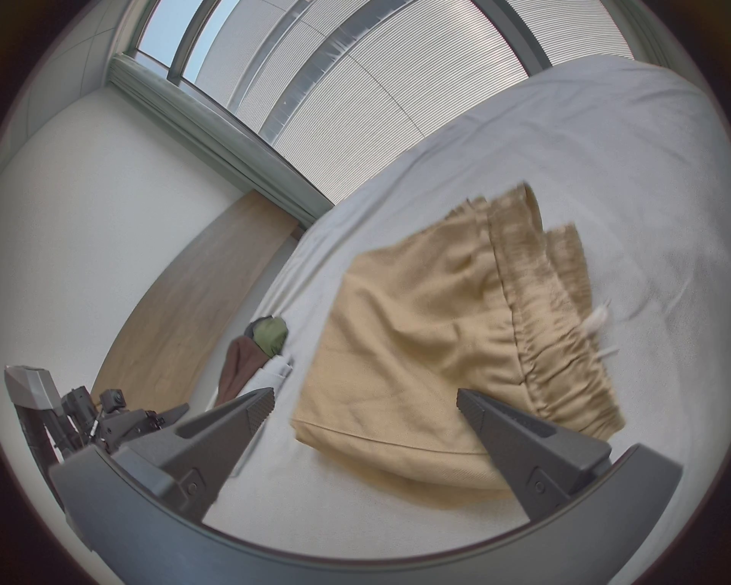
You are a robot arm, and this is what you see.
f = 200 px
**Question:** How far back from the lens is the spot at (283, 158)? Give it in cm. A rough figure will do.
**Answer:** That's 101 cm.

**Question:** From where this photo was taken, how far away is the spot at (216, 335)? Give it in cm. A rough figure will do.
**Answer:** About 73 cm.

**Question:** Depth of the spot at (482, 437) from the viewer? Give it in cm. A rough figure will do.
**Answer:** Its depth is about 6 cm.

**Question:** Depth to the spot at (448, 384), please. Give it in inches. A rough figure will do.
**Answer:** Close to 4 in.

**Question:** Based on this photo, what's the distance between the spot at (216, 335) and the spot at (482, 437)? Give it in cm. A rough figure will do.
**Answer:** roughly 98 cm

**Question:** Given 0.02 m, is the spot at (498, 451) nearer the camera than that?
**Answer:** nope

